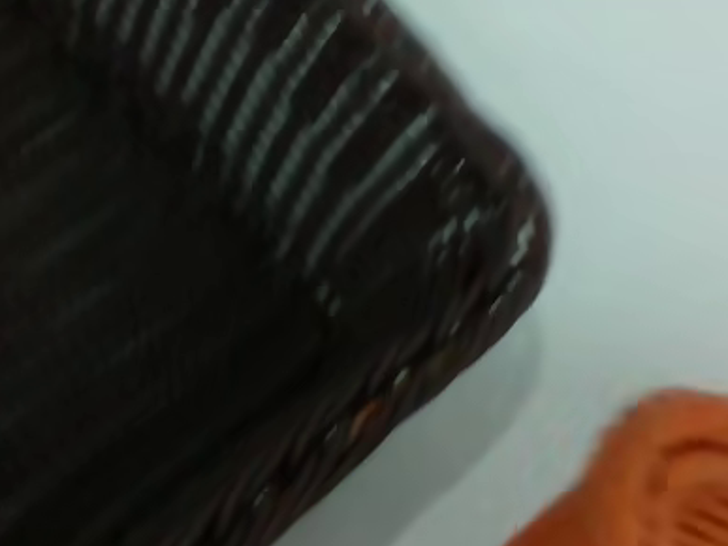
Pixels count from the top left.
camera to point (83, 36) distance pls
(in centimeters) Answer in a sentence.
From the lens, point (83, 36) is about 40.0 cm away.

Is point (284, 467) nearer the camera than point (572, 366), or is it the reverse? Answer in a sentence.
Of point (572, 366) and point (284, 467), the one nearer the lens is point (284, 467).

Let me know the depth of point (19, 34). (in centimeters) Answer in a sentence.
The estimated depth of point (19, 34) from the camera is 39.8 cm.

